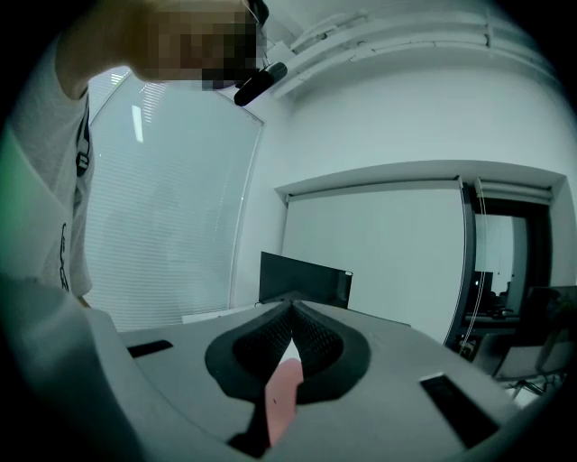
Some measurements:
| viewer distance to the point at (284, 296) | 74.6 cm. |
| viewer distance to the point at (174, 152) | 65.8 cm. |
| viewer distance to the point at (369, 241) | 79.3 cm. |
